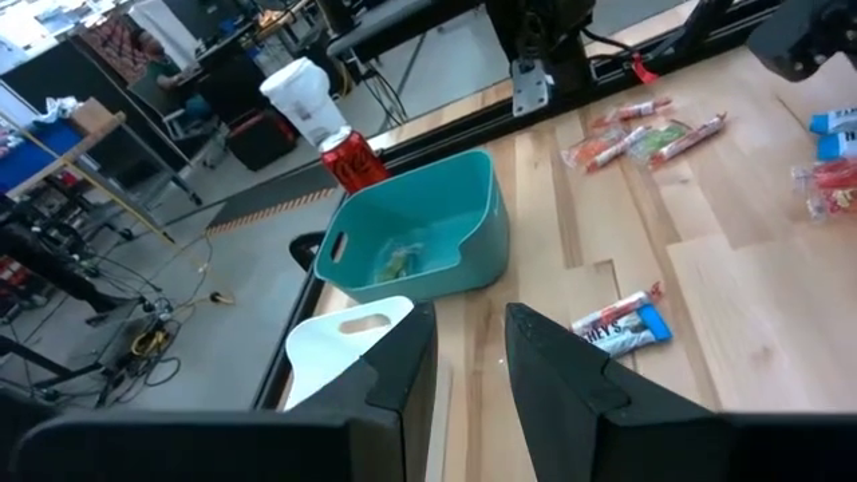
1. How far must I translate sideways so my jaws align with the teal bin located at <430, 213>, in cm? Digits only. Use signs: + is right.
-1.4
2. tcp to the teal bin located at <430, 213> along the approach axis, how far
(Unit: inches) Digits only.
16.5
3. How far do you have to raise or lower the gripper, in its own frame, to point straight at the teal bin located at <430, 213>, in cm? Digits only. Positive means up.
-9.1
